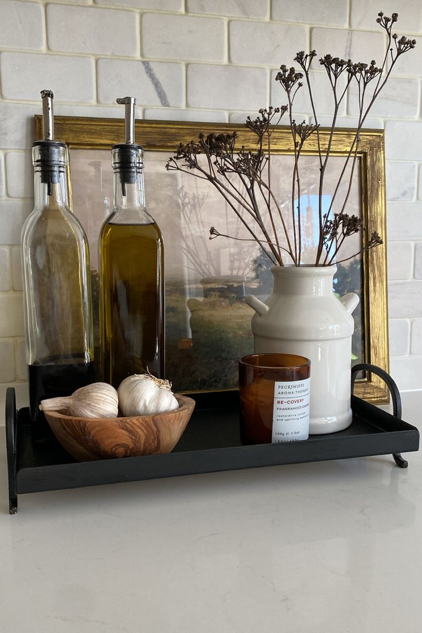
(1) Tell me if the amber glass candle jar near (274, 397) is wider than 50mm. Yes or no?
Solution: Yes
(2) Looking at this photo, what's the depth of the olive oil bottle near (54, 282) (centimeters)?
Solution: 87.1cm
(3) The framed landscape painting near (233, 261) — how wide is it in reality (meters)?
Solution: 0.439m
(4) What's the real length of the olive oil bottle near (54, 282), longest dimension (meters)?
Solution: 0.329m
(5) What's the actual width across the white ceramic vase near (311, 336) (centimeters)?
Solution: 9.9cm
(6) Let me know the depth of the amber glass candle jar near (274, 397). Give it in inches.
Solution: 32.1in
